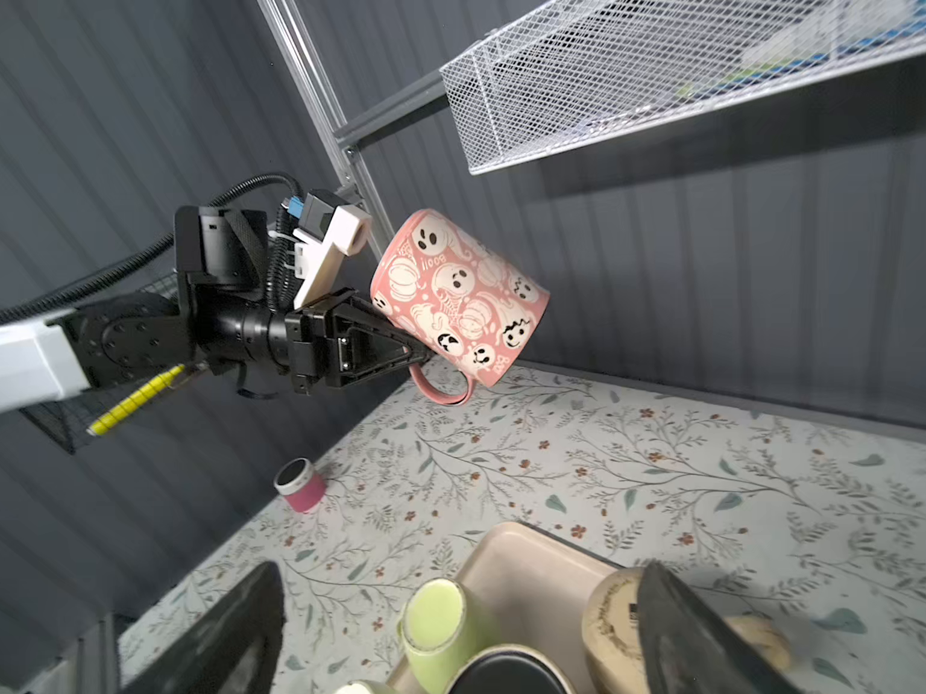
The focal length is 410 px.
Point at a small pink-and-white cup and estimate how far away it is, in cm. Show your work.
Position in the image: (298, 483)
Endpoints: (284, 465), (317, 503)
Apparent size = sqrt((317 - 284)^2 + (503 - 465)^2) = 50 px
True size ≈ 8.4 cm
Distance = focal length * true size / apparent size = 410 * 8.4 / 50 = 68.9 cm
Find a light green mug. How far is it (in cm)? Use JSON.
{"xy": [447, 628], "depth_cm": 31.7}
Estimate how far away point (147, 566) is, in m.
0.668
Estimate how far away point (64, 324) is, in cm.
28.8
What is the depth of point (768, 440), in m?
0.450
